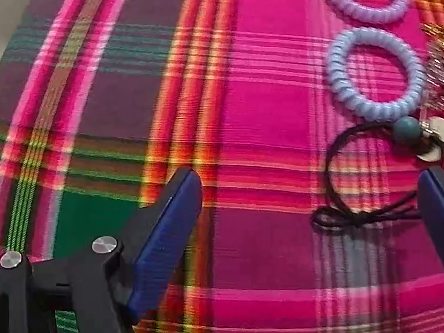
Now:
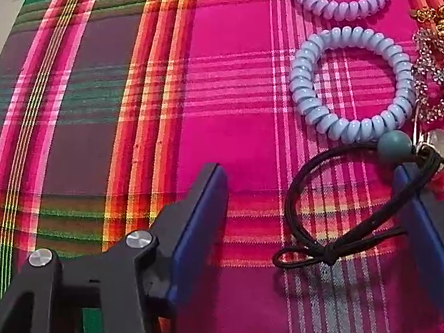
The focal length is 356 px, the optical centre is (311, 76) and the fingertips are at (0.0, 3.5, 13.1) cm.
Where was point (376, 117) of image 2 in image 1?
[394, 103]
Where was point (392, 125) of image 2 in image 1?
[406, 112]
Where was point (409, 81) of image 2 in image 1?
[420, 79]
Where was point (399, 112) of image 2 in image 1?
[412, 102]
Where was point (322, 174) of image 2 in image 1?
[348, 143]
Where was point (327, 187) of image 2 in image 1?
[351, 153]
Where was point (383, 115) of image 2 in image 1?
[400, 102]
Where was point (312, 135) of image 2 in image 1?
[340, 110]
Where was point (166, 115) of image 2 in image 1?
[213, 76]
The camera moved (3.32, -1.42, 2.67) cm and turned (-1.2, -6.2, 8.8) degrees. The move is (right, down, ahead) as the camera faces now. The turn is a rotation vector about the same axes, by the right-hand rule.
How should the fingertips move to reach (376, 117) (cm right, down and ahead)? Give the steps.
Same point in image 1: (394, 103)
Lens distortion: small
Without the rotation = (394, 103) rotated by (1.2, 6.2, -8.8) degrees = (438, 80)
Disparity in x = 438 - 376 = 62 px
Pixels from centre = 438 - 311 = 127 px
Depth = (focal length × move right - pixels from centre × move ahead) / disparity = (356 × 3.32 - 127 × 2.67) / 62 = (1181.92 - 339.09) / 62 = 842.83 / 62 = 13.6 cm
Right of the camera = (x - centre x) × depth / focal length = (376 - 311) × 13.6 / 356 = 2.5 cm
Down from the camera = (y - centre y) × depth / focal length = (117 - 76) × 13.6 / 356 = 1.6 cm
Offset = (right, down, depth) - fingertips = (2.5, 1.6, 13.6) - (0.0, 3.5, 13.1) = (2.5, -1.9, 0.5) cm
Between the fingers? maybe
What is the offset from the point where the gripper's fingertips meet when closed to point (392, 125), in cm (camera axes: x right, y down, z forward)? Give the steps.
Same point in image 1: (406, 112)
Lens distortion: small
Without the rotation = (406, 112) rotated by (1.2, 6.2, -8.8) degrees = (452, 87)
Disparity in x = 452 - 392 = 60 px
Pixels from centre = 452 - 311 = 141 px
Depth = (focal length × move right - pixels from centre × move ahead) / disparity = (356 × 3.32 - 141 × 2.67) / 60 = (1181.92 - 376.47) / 60 = 805.45 / 60 = 13.4 cm
Right of the camera = (x - centre x) × depth / focal length = (392 - 311) × 13.4 / 356 = 3.0 cm
Down from the camera = (y - centre y) × depth / focal length = (125 - 76) × 13.4 / 356 = 1.8 cm
Offset = (right, down, depth) - fingertips = (3.0, 1.8, 13.4) - (0.0, 3.5, 13.1) = (3.0, -1.7, 0.3) cm
Between the fingers? maybe
